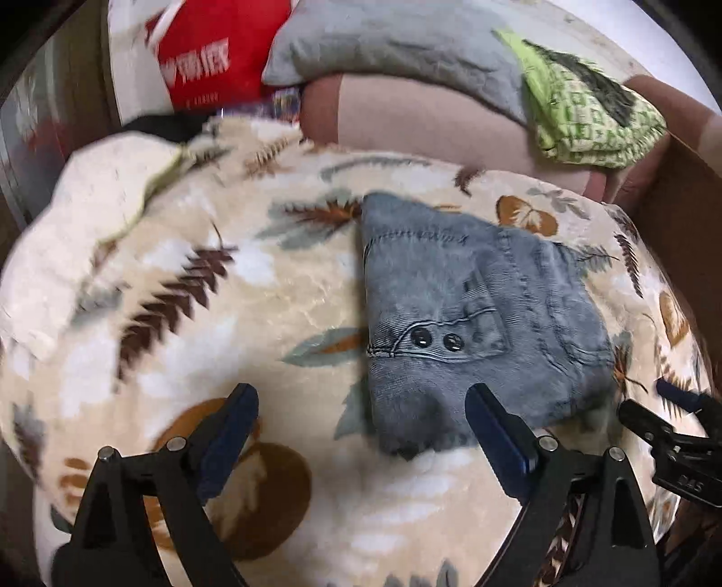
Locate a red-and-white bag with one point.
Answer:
(207, 59)

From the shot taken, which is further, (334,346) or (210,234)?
(210,234)

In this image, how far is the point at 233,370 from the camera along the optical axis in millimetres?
185

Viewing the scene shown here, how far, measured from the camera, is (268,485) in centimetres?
13.6

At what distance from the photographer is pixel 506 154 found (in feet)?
1.52

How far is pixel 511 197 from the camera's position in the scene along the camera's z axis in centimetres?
39.3

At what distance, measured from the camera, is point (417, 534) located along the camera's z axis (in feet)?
0.40

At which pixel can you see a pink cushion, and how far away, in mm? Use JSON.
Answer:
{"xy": [428, 122], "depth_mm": 456}

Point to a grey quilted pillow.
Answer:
(396, 45)

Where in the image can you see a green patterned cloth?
(586, 113)

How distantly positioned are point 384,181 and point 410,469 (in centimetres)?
36.7

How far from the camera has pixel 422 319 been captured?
17.3 centimetres

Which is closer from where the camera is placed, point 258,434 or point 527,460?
point 527,460

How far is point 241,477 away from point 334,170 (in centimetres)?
41.2

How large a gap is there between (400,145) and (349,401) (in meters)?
0.52

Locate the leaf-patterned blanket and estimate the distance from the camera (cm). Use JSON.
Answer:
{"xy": [203, 316], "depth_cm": 21.1}

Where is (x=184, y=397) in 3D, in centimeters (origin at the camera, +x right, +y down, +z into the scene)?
(-12.8, 6.3, 16.5)

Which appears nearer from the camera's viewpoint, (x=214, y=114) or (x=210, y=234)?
(x=210, y=234)

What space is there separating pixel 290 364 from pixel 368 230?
12.4 centimetres

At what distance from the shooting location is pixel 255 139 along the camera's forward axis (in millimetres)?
448

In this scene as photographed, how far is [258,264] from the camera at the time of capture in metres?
0.25

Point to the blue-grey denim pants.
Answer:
(473, 312)

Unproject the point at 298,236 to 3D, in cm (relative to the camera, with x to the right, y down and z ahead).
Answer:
(-6.4, -7.8, 28.0)
